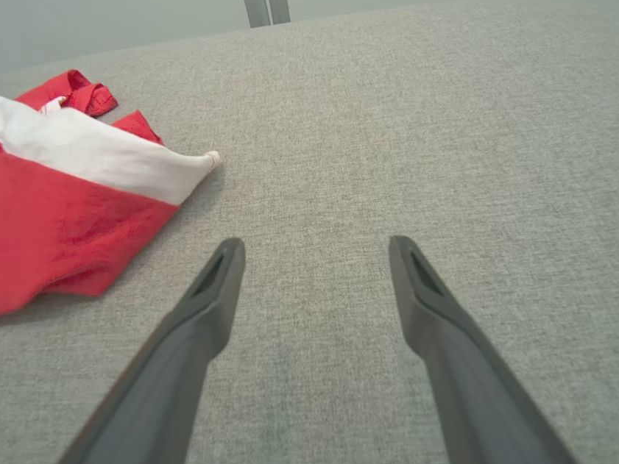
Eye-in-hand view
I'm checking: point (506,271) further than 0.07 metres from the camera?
Yes
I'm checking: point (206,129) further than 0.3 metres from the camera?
No
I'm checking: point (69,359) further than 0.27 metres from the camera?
No
